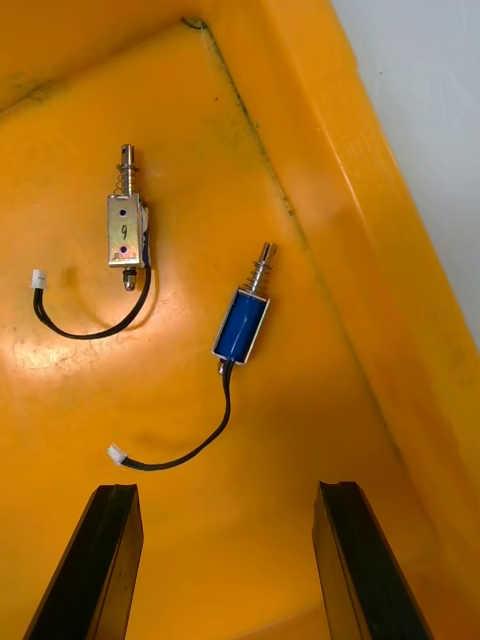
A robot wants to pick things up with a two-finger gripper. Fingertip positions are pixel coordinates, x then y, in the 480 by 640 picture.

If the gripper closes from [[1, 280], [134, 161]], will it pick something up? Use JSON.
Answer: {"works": false, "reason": "slips"}

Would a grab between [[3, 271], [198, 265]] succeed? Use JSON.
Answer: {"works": true}

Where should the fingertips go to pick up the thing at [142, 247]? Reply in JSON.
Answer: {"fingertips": [[39, 324], [172, 203]]}

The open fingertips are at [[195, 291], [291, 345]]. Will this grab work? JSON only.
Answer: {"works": false, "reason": "blocked"}

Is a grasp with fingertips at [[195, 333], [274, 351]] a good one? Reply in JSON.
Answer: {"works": true}

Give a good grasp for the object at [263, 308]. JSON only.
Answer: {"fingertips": [[220, 267], [266, 371]]}

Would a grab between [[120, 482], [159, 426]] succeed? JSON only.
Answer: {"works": true}

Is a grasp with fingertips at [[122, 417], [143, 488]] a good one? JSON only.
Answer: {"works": true}

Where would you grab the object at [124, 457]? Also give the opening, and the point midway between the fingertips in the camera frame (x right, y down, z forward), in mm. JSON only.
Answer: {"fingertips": [[122, 479], [158, 431]], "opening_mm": 28, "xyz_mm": [-41, 66, 177]}

